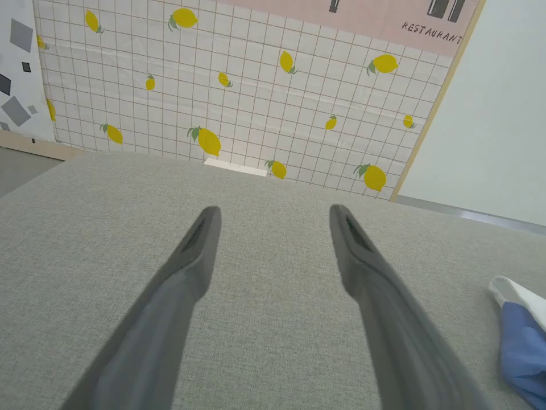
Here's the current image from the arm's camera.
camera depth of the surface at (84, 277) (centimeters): 24
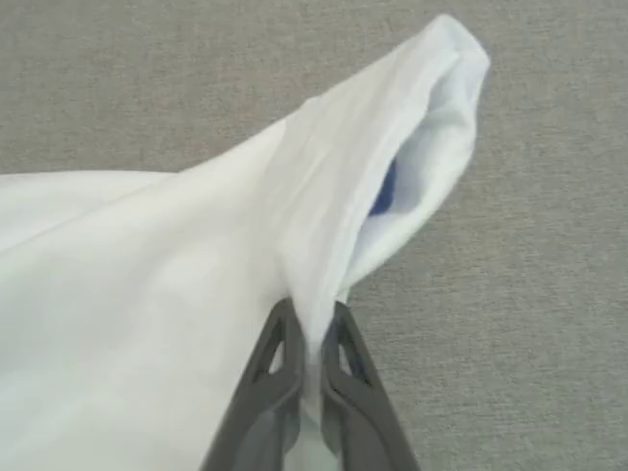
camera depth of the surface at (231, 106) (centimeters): 21
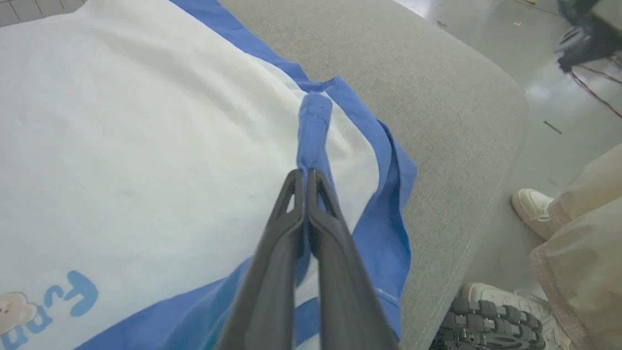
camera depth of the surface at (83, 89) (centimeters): 20
